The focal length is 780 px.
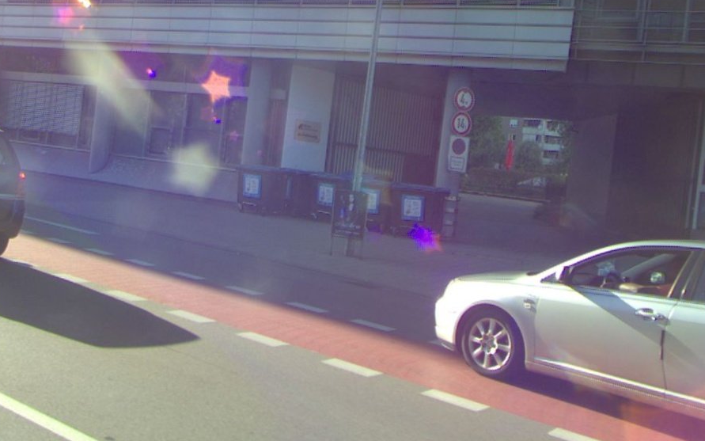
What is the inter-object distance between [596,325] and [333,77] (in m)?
18.4

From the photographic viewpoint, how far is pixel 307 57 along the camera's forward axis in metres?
21.5

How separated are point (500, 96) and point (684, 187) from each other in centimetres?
642

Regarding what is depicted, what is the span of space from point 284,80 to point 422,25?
16.6ft

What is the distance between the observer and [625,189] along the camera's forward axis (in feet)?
80.7

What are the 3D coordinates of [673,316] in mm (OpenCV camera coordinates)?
(2405, 688, 6172)

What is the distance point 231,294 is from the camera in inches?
387

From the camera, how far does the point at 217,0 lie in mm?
22769

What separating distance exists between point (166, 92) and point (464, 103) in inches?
393

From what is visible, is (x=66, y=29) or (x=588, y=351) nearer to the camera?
(x=588, y=351)

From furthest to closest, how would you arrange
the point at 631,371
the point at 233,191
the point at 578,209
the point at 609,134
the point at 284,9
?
1. the point at 578,209
2. the point at 609,134
3. the point at 233,191
4. the point at 284,9
5. the point at 631,371

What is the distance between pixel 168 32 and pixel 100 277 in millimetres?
15295

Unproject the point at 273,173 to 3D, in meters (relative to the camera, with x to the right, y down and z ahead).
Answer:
(-2.16, -1.22, 20.97)

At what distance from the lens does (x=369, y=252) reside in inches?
653

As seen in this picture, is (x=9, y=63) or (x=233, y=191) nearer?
(x=233, y=191)

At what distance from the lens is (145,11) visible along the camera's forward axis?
23627mm

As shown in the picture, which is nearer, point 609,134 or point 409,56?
point 409,56

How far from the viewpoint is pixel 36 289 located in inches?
321

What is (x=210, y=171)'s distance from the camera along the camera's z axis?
2396cm

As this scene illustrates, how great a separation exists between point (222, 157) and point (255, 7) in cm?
466

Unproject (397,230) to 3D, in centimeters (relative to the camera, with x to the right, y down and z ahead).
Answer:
(112, 23, 2004)

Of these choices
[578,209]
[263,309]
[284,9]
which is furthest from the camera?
[578,209]

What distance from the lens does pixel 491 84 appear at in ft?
73.2
